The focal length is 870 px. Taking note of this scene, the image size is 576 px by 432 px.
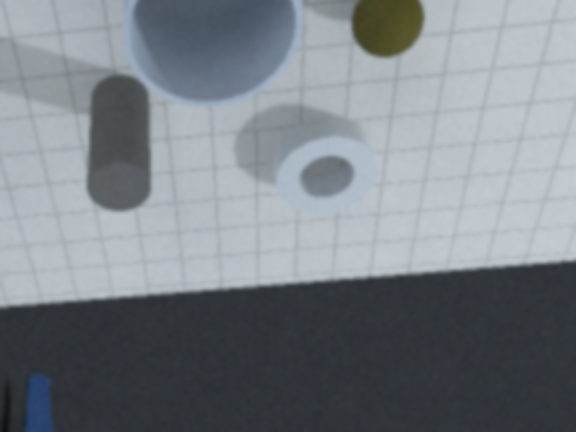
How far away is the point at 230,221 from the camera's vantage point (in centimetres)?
57.1

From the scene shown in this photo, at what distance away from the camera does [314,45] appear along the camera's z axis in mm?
490

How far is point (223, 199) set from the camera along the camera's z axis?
55.7cm

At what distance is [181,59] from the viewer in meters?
0.431

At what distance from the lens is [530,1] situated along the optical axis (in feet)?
1.613

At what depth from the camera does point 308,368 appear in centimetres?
207.3

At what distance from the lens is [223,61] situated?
1.422 ft
